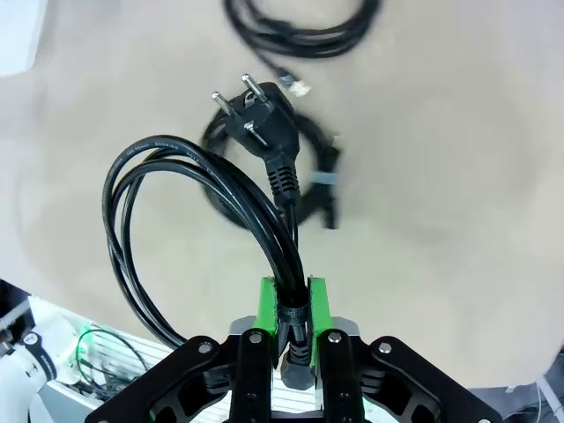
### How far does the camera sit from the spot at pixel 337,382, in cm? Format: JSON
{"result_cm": 8.3}

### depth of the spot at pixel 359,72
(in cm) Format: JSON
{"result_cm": 28.1}

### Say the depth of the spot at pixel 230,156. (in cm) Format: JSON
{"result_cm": 32.3}

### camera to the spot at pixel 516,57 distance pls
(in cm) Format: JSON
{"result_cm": 24.5}

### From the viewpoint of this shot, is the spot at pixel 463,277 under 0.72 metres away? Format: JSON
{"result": true}

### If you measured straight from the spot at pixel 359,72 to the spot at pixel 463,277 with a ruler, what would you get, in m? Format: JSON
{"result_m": 0.254}

